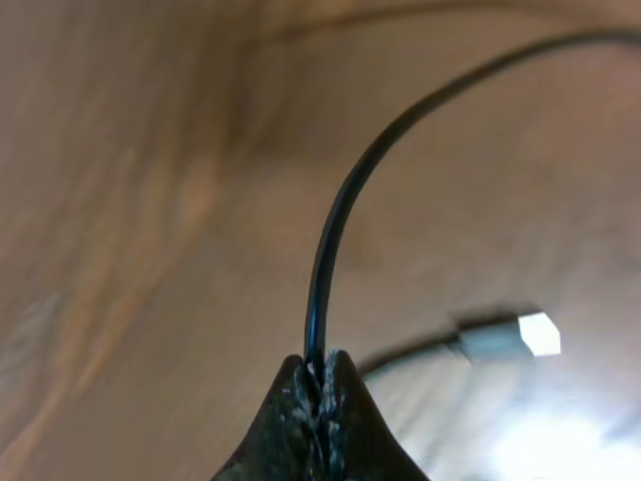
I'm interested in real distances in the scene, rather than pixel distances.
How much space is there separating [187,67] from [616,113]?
8.03 inches

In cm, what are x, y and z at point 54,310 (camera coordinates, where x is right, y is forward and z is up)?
(-14.6, 24.3, -3.9)

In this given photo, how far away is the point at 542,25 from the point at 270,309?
18.3 centimetres

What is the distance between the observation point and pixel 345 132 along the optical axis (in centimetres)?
21.8

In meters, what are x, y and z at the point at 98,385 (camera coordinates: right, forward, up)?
(-0.121, 0.241, -0.079)

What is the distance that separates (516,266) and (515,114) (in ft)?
0.23

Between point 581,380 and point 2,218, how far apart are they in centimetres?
30.9

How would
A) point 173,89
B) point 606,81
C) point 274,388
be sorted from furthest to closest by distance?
point 173,89 > point 606,81 > point 274,388

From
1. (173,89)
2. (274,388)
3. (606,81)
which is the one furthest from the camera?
(173,89)

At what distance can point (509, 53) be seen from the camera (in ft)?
0.68

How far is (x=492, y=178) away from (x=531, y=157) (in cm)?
1.9

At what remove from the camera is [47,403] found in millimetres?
246

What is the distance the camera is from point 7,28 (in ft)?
0.79

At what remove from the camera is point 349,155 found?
218 mm

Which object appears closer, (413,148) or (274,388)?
(274,388)

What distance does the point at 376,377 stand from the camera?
0.725 feet

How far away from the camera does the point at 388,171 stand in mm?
216

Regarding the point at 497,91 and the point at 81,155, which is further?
the point at 81,155

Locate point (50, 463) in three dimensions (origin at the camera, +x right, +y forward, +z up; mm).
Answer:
(-151, 247, -125)

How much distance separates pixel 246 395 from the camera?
230 mm

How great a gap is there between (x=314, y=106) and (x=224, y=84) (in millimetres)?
48

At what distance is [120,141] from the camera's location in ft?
0.77

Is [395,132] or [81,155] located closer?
[395,132]
